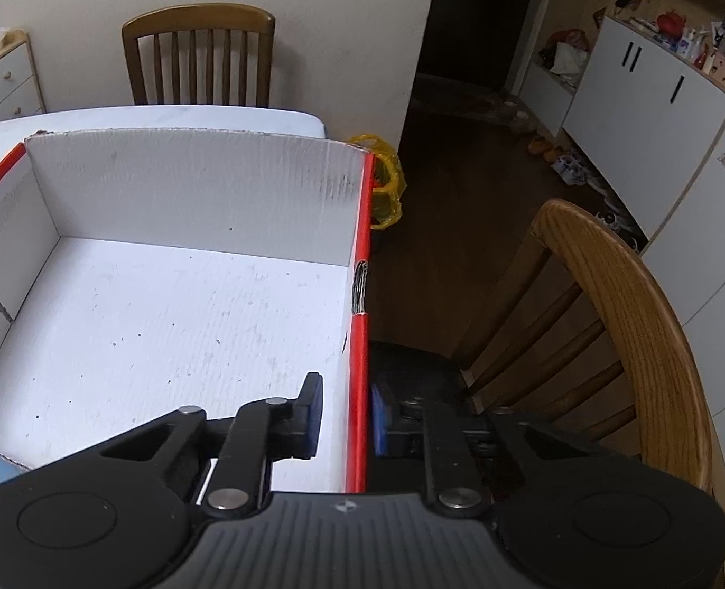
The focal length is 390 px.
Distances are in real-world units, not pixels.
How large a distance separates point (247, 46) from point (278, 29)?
114 mm

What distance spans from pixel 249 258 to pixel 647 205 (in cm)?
184.5

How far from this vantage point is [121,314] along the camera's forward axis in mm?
245

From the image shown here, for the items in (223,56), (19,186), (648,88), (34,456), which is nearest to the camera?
(34,456)

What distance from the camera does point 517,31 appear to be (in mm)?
2166

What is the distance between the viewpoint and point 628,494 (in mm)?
50

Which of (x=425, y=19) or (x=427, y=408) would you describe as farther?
(x=425, y=19)

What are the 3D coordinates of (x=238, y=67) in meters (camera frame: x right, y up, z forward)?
(-0.341, 0.630, 0.926)

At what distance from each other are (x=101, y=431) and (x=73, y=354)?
65 millimetres

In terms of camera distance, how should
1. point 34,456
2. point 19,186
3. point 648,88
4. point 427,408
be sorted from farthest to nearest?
point 648,88, point 19,186, point 34,456, point 427,408

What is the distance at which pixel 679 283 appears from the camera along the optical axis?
1255 millimetres

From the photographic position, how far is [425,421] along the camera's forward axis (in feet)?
0.286

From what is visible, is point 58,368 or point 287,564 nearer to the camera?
point 287,564

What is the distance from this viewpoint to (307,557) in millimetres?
44

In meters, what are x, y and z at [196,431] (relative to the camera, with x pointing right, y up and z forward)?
(-0.036, -0.030, 0.078)

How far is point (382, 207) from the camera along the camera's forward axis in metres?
1.285

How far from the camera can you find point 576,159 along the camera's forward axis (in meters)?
1.972

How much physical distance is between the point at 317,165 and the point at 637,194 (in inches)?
73.67

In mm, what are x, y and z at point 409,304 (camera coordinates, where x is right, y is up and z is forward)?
(151, -32, 1268)

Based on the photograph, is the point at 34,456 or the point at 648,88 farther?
the point at 648,88

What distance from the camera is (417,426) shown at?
9.1 centimetres

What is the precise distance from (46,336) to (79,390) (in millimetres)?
59

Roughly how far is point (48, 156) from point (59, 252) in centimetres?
9.3
